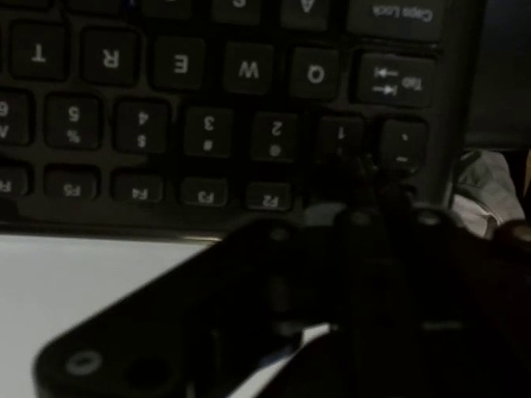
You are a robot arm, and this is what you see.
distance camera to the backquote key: 171 millimetres
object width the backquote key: 14 millimetres
